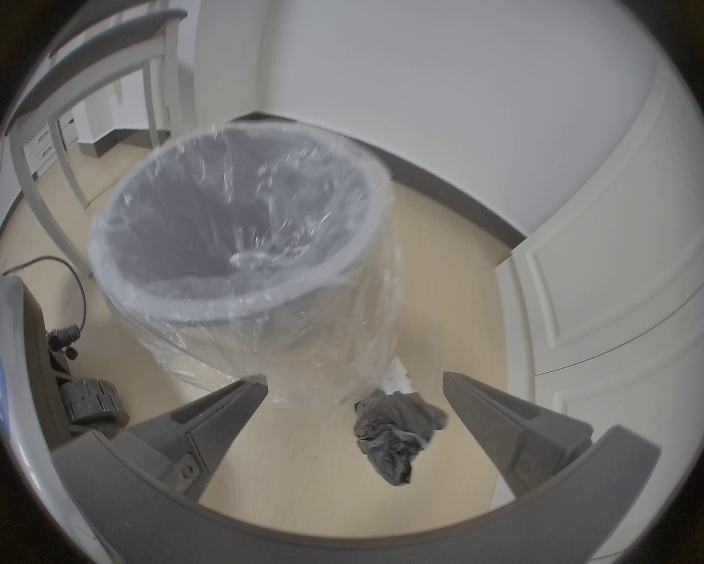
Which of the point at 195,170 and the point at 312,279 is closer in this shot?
the point at 312,279

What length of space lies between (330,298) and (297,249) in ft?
0.451

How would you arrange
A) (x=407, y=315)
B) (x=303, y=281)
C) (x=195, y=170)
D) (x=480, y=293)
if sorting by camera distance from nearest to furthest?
(x=303, y=281)
(x=195, y=170)
(x=407, y=315)
(x=480, y=293)

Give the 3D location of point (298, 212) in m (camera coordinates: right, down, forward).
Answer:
(-0.064, -0.082, 0.210)

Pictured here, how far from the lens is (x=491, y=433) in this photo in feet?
0.162

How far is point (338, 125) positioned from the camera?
1.785 ft

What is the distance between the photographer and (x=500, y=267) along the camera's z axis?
0.555m

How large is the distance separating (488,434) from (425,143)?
725 mm

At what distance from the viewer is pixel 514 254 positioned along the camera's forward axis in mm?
489

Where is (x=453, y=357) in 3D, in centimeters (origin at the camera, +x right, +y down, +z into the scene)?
(22.0, 16.1, 36.8)

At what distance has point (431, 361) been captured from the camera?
0.350 m

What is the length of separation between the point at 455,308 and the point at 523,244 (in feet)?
1.085

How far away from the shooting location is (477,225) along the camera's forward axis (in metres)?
0.682

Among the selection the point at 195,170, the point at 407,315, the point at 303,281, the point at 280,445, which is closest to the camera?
the point at 303,281

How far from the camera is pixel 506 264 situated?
0.529 meters

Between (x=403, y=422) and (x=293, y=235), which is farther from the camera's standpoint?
(x=293, y=235)

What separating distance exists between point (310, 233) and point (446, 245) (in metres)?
0.487

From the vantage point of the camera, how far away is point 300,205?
0.676 feet

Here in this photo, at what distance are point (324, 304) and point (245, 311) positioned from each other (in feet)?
0.144

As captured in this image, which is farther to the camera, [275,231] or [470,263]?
[470,263]

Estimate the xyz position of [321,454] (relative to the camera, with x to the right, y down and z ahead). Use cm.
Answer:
(-4.7, 25.8, 22.4)

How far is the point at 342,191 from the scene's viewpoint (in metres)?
0.165

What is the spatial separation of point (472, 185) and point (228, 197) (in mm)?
743
